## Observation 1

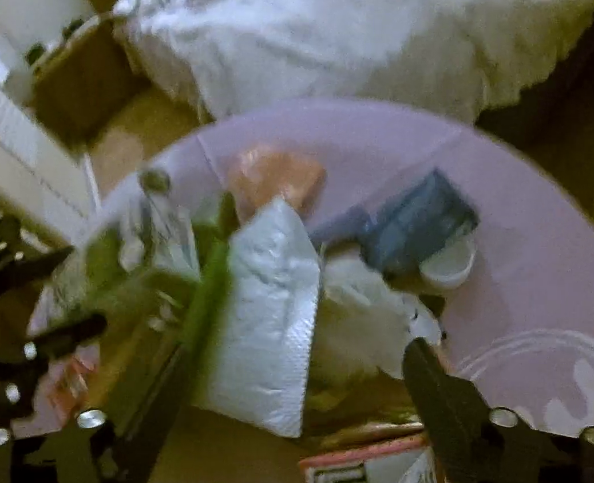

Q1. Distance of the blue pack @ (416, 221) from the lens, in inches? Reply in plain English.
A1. Looks like 8.1 inches.

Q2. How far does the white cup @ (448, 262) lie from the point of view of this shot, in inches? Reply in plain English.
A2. Estimated at 8.2 inches.

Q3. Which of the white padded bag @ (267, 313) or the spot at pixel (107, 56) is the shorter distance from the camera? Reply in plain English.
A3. The white padded bag @ (267, 313) is nearer.

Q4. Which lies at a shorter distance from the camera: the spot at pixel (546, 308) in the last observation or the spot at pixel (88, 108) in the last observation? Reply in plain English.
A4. The spot at pixel (546, 308) in the last observation, by the look of it.

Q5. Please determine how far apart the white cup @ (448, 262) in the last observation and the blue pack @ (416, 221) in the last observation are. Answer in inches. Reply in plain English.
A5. Around 1.3 inches.

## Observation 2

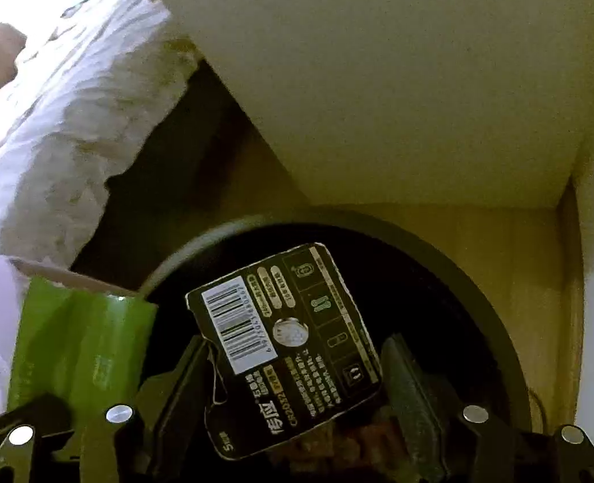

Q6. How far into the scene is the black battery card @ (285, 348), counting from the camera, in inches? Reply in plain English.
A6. 5.0 inches from the camera.

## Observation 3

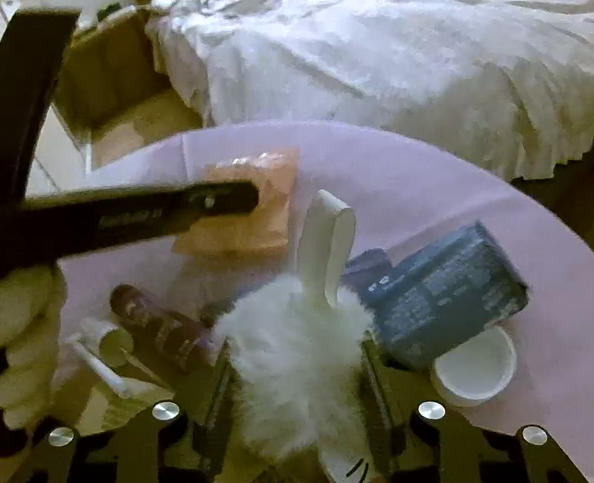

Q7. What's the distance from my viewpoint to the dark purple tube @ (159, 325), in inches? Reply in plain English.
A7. The camera is 6.4 inches from the dark purple tube @ (159, 325).

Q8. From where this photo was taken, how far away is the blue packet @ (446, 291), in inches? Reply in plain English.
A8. 5.2 inches.

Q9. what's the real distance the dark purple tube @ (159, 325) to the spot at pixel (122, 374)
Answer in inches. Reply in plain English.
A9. Approximately 1.3 inches.

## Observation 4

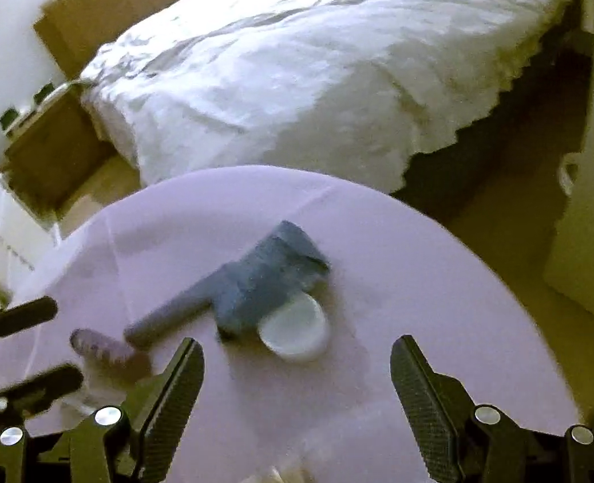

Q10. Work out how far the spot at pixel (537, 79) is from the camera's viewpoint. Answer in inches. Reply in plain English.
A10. Roughly 31.5 inches.

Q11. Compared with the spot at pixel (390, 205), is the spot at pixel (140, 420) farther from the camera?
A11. No.

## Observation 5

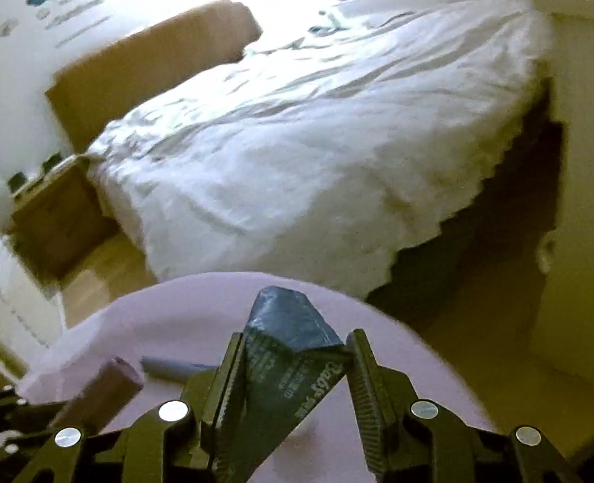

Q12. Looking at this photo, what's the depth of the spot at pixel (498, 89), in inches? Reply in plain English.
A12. It's 30.8 inches away.

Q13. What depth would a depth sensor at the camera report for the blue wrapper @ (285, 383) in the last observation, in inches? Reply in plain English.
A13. Looks like 4.2 inches.

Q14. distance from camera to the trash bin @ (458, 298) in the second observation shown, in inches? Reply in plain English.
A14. The trash bin @ (458, 298) in the second observation shown sits about 6.6 inches away.

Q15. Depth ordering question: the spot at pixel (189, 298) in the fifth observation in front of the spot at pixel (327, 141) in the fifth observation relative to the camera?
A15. Yes.

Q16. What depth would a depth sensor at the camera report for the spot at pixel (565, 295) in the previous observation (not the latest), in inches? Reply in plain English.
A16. Somewhere near 24.6 inches.

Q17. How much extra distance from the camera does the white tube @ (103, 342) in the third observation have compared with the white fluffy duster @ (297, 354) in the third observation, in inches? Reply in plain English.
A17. Close to 1.9 inches.

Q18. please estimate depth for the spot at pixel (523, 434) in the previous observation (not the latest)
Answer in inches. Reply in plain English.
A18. 2.4 inches.

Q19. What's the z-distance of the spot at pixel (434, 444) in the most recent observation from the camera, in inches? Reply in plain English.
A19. Maybe 2.7 inches.

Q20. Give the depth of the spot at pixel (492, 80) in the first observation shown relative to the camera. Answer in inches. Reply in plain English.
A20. It's 19.3 inches away.

